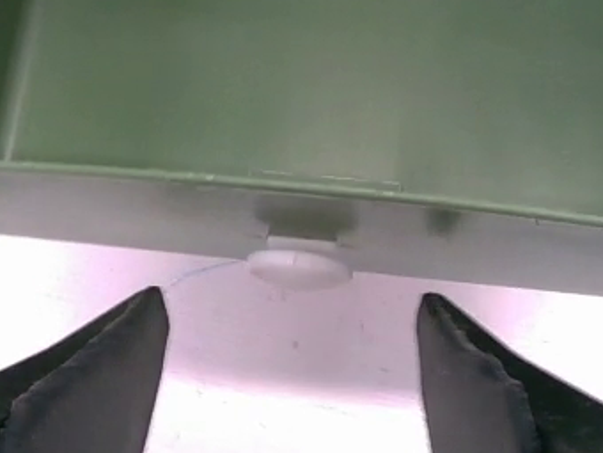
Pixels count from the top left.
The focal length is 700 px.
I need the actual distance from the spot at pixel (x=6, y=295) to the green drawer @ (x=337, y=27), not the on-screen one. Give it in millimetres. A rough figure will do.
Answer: 229 mm.
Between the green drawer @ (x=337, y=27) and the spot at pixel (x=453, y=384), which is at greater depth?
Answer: The green drawer @ (x=337, y=27).
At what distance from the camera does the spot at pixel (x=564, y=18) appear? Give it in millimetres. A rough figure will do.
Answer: 180 mm.
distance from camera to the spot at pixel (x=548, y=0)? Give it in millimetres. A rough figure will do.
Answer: 181 mm.
